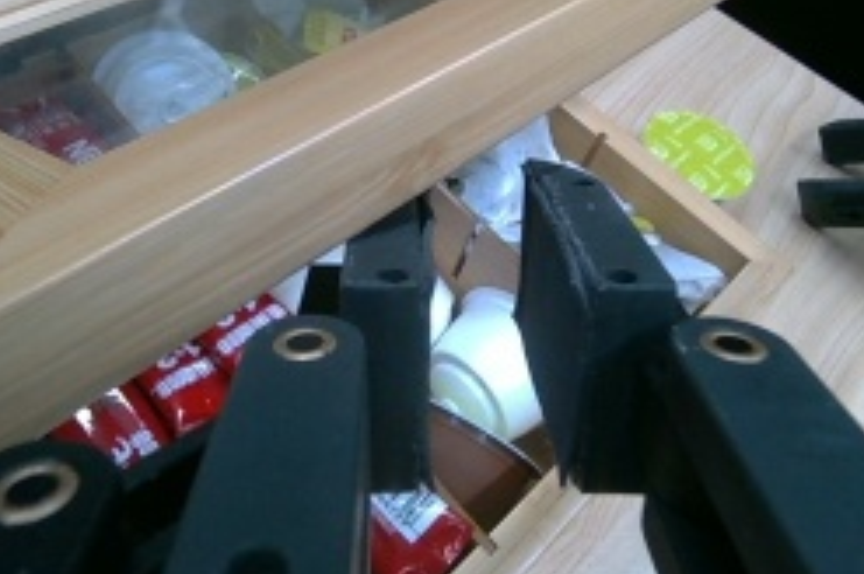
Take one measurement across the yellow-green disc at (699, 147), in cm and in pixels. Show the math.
Actual size ~ 5.1 cm
Edge pixels: (659, 114), (748, 187)
Size in the image = sqrt((748 - 659)**2 + (187 - 114)**2) = 115 px
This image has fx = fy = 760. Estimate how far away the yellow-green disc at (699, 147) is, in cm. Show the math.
Depth = focal length * actual size / size in the image = 760 * 5.1 / 115 = 33.7 cm
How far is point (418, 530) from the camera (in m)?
0.18
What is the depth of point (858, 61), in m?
0.83
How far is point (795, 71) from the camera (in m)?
0.46
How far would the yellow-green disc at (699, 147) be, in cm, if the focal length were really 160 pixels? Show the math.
Depth = focal length * actual size / size in the image = 160 * 5.1 / 115 = 7.1 cm
